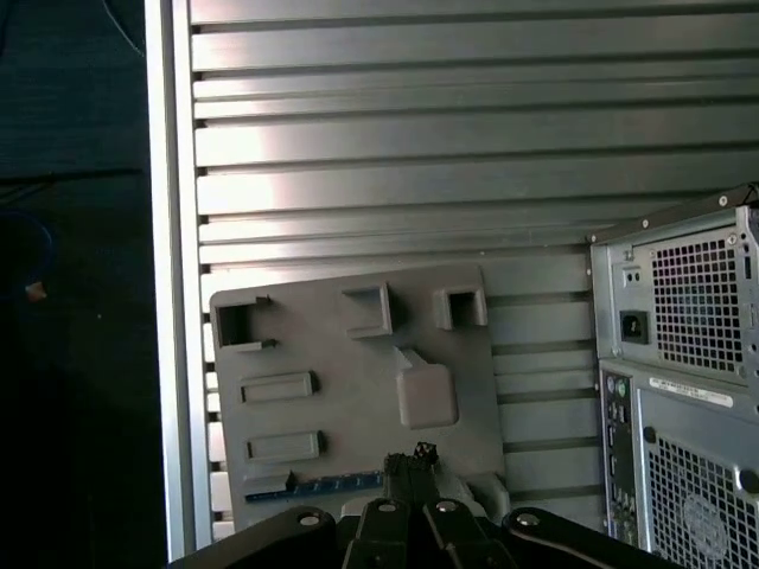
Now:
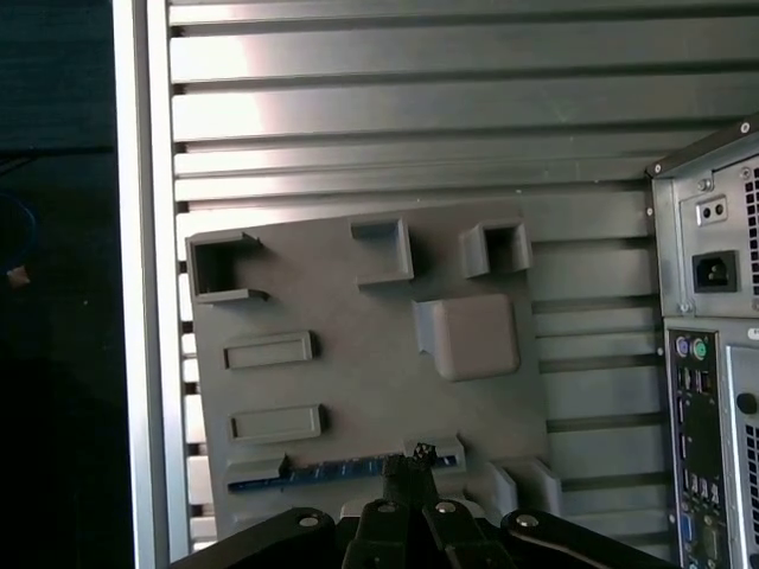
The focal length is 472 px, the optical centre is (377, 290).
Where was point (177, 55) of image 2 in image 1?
[201, 143]
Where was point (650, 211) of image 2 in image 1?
[589, 272]
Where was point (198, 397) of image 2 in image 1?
[219, 424]
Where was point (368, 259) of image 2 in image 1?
[357, 312]
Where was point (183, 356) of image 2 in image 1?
[207, 390]
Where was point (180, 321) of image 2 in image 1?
[204, 362]
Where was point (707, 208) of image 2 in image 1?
[630, 273]
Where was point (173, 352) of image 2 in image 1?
[199, 387]
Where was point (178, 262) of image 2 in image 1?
[202, 314]
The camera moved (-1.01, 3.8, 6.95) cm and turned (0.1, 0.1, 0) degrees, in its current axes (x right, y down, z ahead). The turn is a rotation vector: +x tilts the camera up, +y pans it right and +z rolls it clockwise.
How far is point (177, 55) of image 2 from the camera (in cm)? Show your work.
Same point in image 1: (201, 143)
Lens distortion: small
With the camera's turn undone = (201, 143) rotated by (-0.1, -0.1, 0) degrees = (200, 144)
Disparity in y = 144 - 55 = 89 px
Pixels from centre = 144 - 290 = -146 px
Depth = (focal length * move down - pixels from centre * move ahead) / disparity = (472 * 3.8 - (-146) * 6.95) / 89 = (1793.6 - (-1014.7)) / 89 = 2808.3 / 89 = 31.6 cm
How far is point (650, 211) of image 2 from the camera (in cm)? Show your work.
Same point in image 1: (589, 272)
Lens distortion: small
With the camera's turn undone = (589, 272) rotated by (-0.1, -0.1, 0) degrees = (588, 273)
Disparity in x = 588 - 650 = -62 px
Pixels from centre = 588 - 377 = 211 px
Depth = (focal length * move right - pixels from centre * move ahead) / disparity = (472 * (-1.01) - 211 * 6.95) / (-62) = (-476.72 - 1466.45) / (-62) = -1943.17 / (-62) = 31.3 cm
